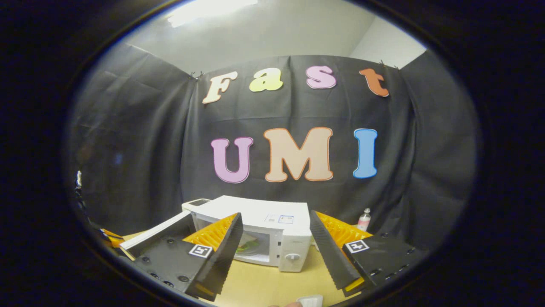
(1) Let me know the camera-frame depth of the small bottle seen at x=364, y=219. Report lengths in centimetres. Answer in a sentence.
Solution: From the viewpoint of this photo, the small bottle seen at x=364, y=219 is 49.0 centimeters away.
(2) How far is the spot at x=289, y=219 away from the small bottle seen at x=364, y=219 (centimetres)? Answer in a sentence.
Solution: Going straight from the spot at x=289, y=219 to the small bottle seen at x=364, y=219 covers 42.9 centimeters.
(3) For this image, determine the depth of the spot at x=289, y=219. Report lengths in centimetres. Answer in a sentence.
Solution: The distance from the camera to the spot at x=289, y=219 is 38.7 centimeters.
